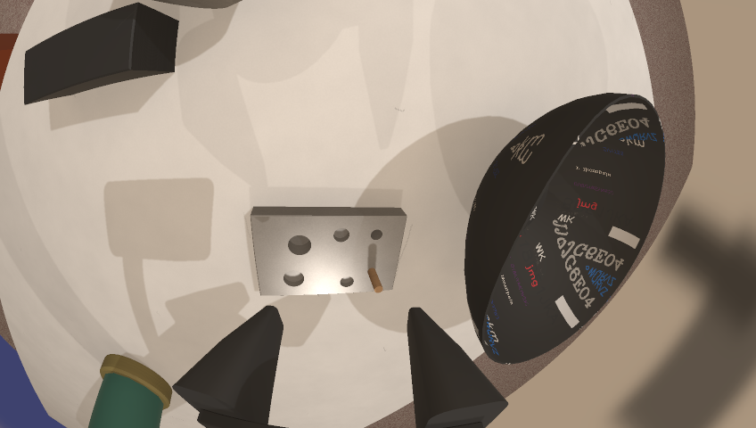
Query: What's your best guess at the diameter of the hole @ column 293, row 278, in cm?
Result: 1.3
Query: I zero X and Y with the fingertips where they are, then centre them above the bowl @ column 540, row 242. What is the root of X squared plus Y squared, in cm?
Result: 14.1
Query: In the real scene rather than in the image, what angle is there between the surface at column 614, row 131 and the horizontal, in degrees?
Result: 63
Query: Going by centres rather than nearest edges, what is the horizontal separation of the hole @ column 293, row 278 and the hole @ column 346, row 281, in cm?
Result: 3.3
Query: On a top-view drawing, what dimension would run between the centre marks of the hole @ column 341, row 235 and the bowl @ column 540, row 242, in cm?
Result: 13.1
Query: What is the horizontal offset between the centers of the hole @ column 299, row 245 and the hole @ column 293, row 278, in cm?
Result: 2.4
